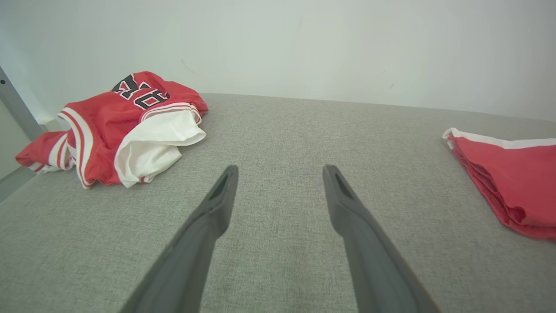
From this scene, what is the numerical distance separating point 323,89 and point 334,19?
0.168 m

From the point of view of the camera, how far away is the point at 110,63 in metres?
0.600

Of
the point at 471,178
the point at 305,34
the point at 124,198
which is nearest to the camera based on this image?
the point at 124,198

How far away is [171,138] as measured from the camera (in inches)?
9.67

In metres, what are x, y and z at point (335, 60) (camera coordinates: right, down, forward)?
(0.147, -0.283, 0.556)

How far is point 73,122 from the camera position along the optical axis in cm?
23.6

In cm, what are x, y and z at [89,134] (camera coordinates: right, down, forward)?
(-22.1, -3.7, 23.4)

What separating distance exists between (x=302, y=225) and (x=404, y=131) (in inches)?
9.33

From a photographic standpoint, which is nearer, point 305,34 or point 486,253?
point 486,253

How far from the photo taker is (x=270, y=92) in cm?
61.3

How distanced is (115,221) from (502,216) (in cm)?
37.3

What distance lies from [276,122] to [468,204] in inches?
10.09

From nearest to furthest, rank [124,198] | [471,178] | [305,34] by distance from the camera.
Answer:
[124,198]
[471,178]
[305,34]

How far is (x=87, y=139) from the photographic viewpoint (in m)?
0.229

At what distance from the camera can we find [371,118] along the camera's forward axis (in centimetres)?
35.4

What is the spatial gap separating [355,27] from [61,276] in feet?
2.188

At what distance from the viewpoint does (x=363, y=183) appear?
22.7cm

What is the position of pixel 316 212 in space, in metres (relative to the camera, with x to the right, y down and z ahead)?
(0.034, 0.044, 0.199)

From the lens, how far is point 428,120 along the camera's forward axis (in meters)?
0.363

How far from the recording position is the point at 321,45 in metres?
0.539

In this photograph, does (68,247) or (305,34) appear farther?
(305,34)

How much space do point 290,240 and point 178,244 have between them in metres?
0.129
